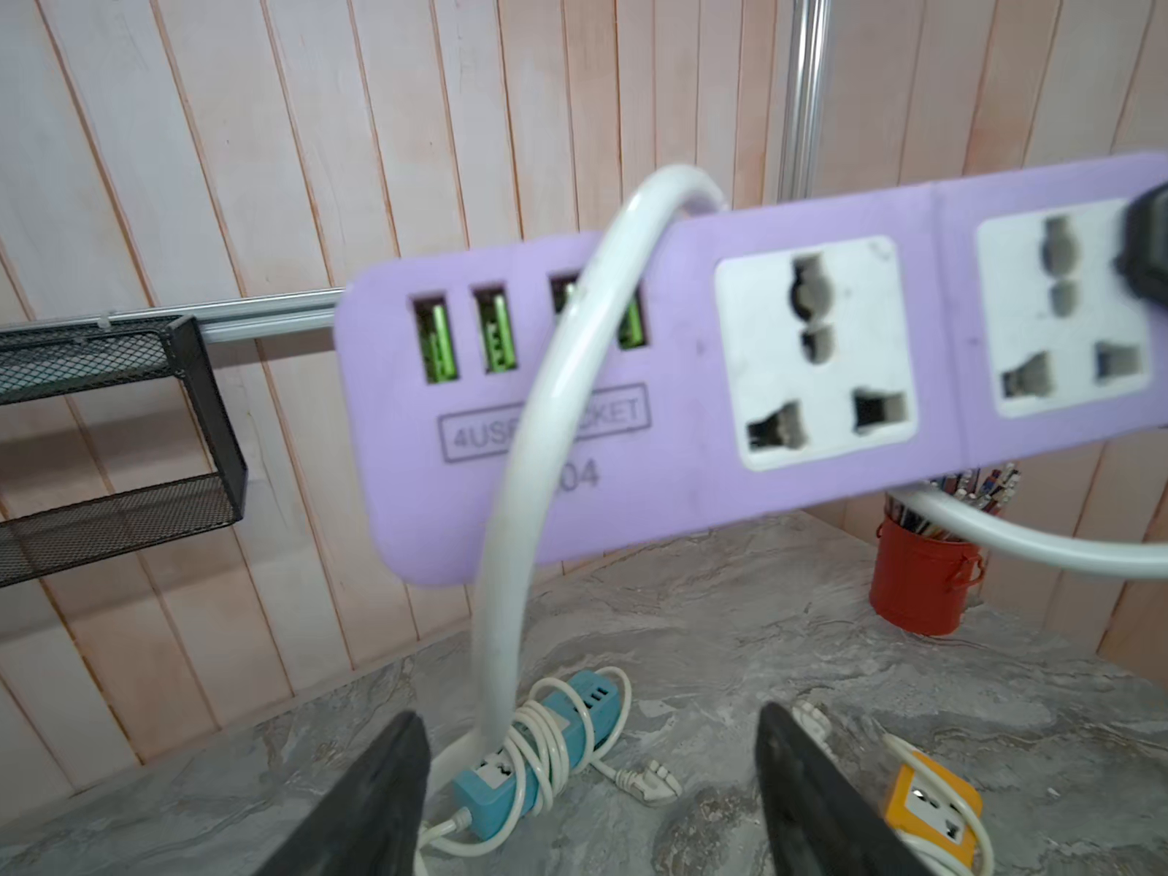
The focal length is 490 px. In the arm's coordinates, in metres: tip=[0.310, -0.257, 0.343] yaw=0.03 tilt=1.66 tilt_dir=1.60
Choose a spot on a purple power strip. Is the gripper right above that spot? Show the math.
Purple power strip: pixel (660, 395)
Where the gripper would land: (591, 726)
Offset right in the picture ≈ 0.014 m
Offset up in the picture ≈ 0.008 m
Picture right, in the arm's axes = (cos(yaw), sin(yaw)) = (cos(0.03), sin(0.03)) = (1.000, 0.030)
Picture up, in the arm's axes = (-sin(yaw), cos(yaw)) = (-0.030, 1.000)
Move = offset right × picture right + offset up × picture up = 0.014 × (1.000, 0.030) + 0.008 × (-0.030, 1.000) = (0.014, 0.008) m
Goal = tip + move = (0.310, -0.257) + (0.014, 0.008) = (0.324, -0.249) m
Distance to move = √(0.014² + 0.008²) = 0.016 m
Lined up (within 0.02 m)? 0.016 < 0.02, so yes
